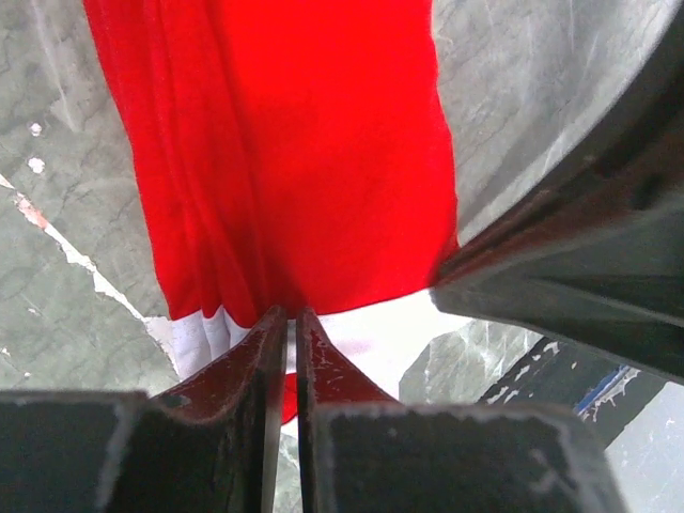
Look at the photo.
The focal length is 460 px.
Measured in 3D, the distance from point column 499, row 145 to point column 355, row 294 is 8.6 cm.
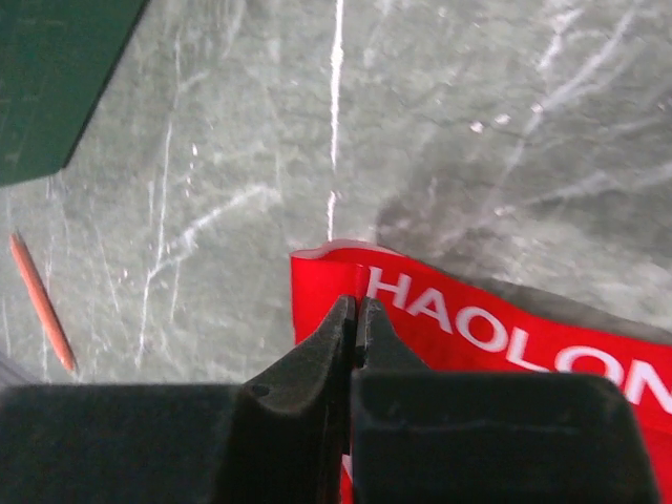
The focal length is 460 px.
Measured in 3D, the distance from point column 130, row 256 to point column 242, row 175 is 14.8 cm.
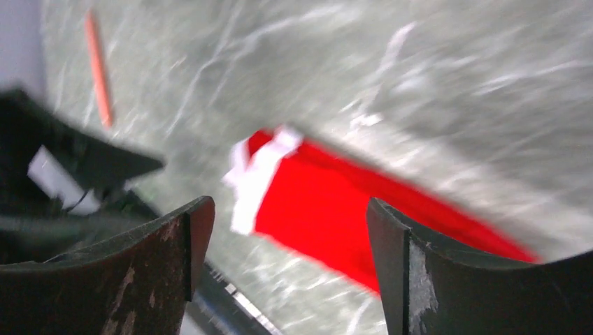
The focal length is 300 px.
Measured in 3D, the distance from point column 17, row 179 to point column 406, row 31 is 28.6 cm.
